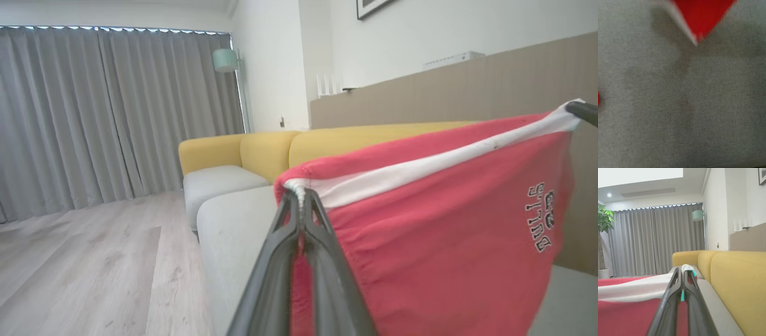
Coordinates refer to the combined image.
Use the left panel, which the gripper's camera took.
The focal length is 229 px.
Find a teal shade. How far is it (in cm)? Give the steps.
Location: (224, 60)
Endpoints: (213, 60), (237, 60)
Size in the image = 237 - 213 = 24 px
Physical size ≈ 28.0 cm
Depth = focal length × physical size / size in the image = 229 × 28.0 / 24 = 267.2 cm
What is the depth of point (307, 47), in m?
1.65
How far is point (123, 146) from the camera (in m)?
2.72
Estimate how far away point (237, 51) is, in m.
2.96
